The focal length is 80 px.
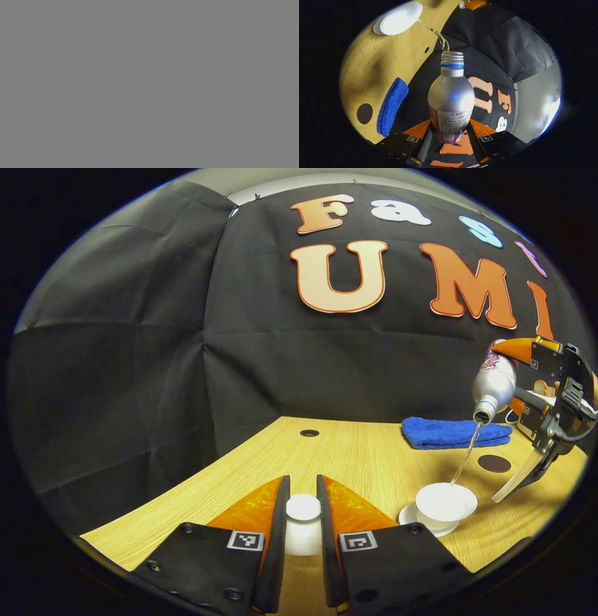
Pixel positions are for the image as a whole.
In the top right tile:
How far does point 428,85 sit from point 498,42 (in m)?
0.907

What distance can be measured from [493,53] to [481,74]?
0.348 meters

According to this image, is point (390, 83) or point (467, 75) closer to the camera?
point (390, 83)

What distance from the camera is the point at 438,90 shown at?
0.262 ft

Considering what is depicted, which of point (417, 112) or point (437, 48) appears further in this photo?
point (437, 48)

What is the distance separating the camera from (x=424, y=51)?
1.310ft

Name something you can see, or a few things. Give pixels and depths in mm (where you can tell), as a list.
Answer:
- square black-and-white coded marker [413,138]
- water bottle [451,93]
- white label [451,120]: 81 mm

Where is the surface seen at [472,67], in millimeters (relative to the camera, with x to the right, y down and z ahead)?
(188, -171, 578)

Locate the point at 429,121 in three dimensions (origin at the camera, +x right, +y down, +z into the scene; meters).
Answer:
(-0.036, 0.075, 0.121)

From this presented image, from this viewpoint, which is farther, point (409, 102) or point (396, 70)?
point (409, 102)

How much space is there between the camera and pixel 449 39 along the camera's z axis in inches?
23.01

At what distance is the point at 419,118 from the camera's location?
362 millimetres

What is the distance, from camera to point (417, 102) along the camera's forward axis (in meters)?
0.399

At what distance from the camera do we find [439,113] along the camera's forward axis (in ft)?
0.263

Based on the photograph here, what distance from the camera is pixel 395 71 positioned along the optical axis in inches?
8.78

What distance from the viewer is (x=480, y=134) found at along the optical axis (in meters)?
0.074

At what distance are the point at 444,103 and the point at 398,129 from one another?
0.470 m

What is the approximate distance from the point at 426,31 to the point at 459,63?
32.0cm
